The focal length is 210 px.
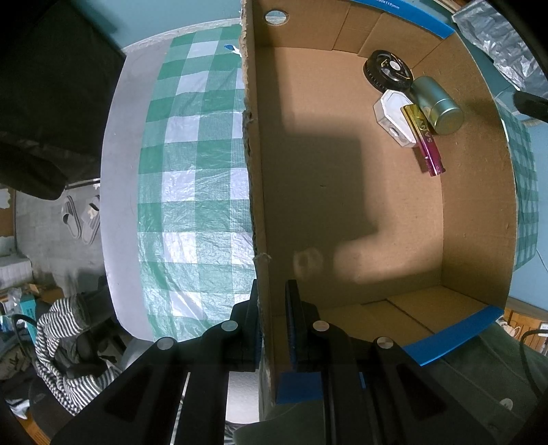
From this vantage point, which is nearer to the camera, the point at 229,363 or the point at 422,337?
the point at 229,363

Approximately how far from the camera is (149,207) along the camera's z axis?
0.185m

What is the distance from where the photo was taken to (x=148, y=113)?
177 millimetres

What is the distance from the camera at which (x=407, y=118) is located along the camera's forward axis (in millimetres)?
162

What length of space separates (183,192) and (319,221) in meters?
0.131

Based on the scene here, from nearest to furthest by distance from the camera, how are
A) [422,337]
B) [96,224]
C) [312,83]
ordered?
[422,337], [312,83], [96,224]

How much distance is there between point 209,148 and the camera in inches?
7.23

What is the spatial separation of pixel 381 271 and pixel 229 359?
0.184 meters

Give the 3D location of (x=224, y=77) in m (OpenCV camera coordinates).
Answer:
(-0.052, -0.165, 0.178)

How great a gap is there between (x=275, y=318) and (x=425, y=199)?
0.210 metres

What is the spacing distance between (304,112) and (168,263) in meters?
0.201

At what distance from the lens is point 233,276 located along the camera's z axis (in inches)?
7.58

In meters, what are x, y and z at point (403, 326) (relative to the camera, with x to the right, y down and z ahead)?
(0.112, 0.082, 0.140)

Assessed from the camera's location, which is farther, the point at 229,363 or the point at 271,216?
the point at 271,216

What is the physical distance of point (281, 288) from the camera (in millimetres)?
192

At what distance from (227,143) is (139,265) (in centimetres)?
15.4

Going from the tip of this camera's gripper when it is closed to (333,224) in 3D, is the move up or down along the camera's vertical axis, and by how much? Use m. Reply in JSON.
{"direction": "up", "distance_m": 0.041}

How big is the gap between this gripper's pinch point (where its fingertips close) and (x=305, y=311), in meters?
0.042

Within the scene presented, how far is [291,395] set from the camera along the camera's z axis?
89mm

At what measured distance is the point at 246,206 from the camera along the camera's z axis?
18.9cm

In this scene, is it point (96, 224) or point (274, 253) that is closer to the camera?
point (274, 253)

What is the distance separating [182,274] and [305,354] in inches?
6.24

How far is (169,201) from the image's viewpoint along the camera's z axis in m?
0.185

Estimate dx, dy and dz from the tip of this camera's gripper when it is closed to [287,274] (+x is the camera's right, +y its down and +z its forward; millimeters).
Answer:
(14, 6, 61)

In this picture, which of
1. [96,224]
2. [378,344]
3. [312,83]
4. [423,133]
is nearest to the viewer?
[378,344]

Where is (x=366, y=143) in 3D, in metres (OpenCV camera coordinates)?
(0.096, -0.089, 0.186)

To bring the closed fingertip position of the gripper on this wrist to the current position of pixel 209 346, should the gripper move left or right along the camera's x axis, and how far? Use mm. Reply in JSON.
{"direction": "left", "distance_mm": 23}
